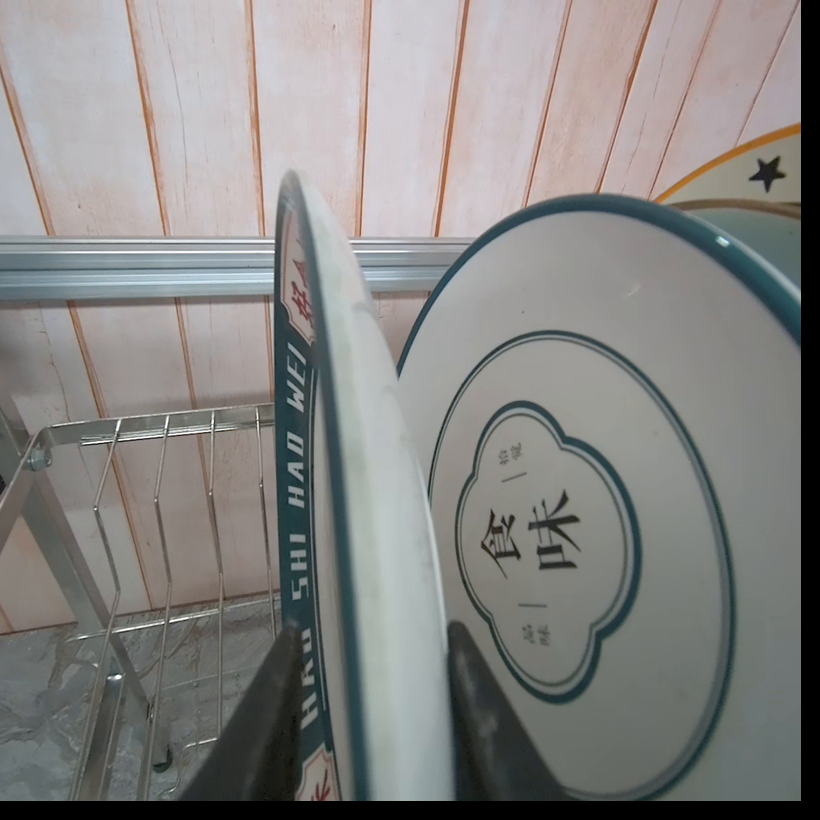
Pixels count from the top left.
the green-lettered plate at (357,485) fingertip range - 1.8 in
